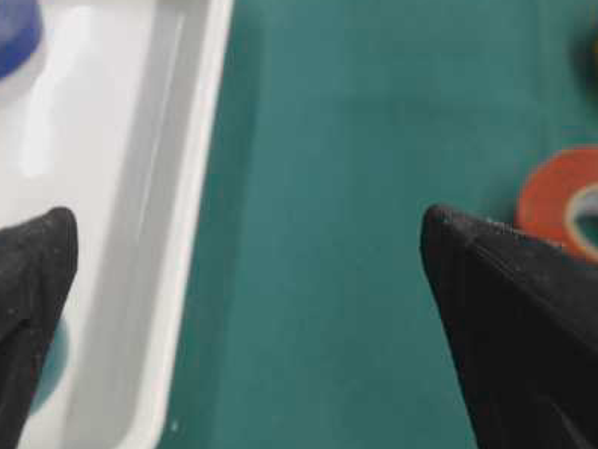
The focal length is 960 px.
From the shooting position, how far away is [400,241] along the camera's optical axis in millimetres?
398

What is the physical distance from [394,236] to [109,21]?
0.175 meters

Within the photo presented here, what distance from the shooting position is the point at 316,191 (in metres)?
0.408

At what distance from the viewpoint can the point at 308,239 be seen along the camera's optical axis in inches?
15.57

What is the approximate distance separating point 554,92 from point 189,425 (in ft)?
0.736

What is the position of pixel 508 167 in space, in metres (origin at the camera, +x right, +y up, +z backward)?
(0.090, 0.025, -0.420)

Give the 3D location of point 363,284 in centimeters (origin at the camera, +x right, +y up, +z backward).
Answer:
(2.5, -2.4, -38.6)

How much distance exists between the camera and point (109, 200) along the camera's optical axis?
15.79 inches

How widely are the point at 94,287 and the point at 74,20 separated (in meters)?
0.147

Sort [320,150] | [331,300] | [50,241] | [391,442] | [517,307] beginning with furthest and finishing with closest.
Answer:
1. [320,150]
2. [331,300]
3. [391,442]
4. [50,241]
5. [517,307]

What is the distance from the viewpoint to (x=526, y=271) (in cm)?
12.6

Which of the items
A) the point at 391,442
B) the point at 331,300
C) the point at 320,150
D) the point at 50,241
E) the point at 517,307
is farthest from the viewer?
the point at 320,150

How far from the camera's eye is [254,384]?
1.186ft

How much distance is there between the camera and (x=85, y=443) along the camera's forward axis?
344 mm

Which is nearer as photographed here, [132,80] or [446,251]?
[446,251]

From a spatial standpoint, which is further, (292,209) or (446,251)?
(292,209)

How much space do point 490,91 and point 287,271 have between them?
13.2cm

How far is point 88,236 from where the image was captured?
39.1 cm

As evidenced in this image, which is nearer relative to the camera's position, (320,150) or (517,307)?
(517,307)

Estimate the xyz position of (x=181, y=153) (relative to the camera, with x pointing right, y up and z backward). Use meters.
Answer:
(-0.046, 0.028, -0.372)

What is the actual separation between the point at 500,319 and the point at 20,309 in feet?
0.218

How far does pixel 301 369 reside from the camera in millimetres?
366

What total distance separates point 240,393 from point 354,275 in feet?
0.221
